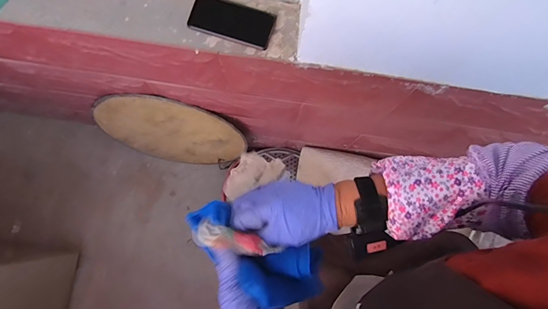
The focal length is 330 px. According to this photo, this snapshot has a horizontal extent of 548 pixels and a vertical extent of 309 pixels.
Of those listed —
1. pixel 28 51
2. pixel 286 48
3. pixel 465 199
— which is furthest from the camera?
pixel 28 51

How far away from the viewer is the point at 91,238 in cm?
134.5

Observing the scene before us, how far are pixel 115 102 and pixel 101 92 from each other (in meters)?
0.047

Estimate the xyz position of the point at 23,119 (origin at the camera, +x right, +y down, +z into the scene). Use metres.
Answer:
(-1.021, -0.141, 1.358)

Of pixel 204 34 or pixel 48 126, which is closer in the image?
pixel 204 34

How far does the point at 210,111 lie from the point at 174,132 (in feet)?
0.674

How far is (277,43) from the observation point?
637 millimetres

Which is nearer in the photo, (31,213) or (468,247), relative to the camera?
(468,247)

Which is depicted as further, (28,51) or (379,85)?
(28,51)

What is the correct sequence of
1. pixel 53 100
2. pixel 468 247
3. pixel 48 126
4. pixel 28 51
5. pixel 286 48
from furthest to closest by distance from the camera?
pixel 48 126 → pixel 53 100 → pixel 28 51 → pixel 286 48 → pixel 468 247

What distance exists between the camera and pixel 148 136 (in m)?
1.162

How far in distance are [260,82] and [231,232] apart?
0.420 metres

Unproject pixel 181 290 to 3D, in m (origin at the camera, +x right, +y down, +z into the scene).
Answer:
(-0.369, 0.540, 1.325)

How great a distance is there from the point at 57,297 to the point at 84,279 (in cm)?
10.1

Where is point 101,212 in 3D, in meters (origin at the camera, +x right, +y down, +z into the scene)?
(-0.733, 0.249, 1.419)

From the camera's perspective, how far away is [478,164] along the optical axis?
351mm

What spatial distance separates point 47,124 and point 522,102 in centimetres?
159.8

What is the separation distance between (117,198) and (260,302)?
1.220 m

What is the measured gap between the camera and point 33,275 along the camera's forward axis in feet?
3.884

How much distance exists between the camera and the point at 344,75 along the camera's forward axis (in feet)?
2.119

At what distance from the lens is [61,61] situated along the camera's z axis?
78.0cm

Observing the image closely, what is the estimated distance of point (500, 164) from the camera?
0.342 meters

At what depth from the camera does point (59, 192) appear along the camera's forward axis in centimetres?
141.5
